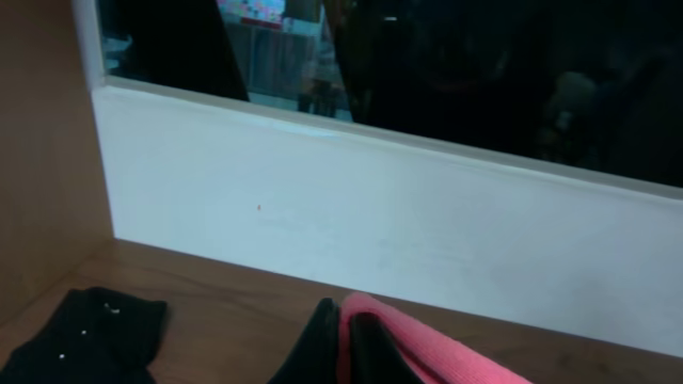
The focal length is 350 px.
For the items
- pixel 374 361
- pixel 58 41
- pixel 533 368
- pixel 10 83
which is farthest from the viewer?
pixel 533 368

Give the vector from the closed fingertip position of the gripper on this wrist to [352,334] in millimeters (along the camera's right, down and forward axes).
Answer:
(3, -2, -19)

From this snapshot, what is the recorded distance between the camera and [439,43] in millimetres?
625

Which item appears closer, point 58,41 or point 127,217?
point 58,41

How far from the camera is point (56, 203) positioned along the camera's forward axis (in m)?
0.646

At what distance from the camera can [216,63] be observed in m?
0.682

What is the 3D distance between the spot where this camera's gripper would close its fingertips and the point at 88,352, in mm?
587

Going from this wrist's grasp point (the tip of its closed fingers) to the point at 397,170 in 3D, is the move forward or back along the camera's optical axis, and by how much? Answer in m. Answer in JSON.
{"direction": "forward", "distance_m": 0.587}

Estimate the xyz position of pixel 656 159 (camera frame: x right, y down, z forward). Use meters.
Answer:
(0.615, -0.065, 0.675)

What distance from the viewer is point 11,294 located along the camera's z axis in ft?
1.950

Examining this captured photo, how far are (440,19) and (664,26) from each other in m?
0.372

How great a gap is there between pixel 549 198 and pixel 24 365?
34.96 inches

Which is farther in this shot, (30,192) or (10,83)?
(30,192)

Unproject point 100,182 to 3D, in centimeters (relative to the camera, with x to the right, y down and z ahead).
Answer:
(-53.2, -2.0, 75.0)

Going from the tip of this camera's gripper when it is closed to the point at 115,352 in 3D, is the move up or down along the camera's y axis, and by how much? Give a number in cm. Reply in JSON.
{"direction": "down", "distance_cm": 20.8}

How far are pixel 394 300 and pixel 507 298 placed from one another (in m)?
0.257

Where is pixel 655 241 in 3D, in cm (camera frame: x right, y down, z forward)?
(62.1, 9.9, 68.4)

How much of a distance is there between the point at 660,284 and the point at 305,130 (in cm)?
80.8

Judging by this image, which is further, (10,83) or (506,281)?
(506,281)

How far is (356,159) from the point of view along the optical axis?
68.1 cm

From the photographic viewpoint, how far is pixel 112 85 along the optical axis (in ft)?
2.233

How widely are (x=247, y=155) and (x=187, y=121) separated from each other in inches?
5.25

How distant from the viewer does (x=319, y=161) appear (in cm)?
69.2

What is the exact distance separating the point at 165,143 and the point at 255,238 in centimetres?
27.6

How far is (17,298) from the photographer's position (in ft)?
1.992

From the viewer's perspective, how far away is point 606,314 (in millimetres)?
775

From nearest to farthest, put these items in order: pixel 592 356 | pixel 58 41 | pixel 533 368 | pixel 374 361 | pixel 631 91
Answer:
pixel 374 361 → pixel 58 41 → pixel 631 91 → pixel 533 368 → pixel 592 356
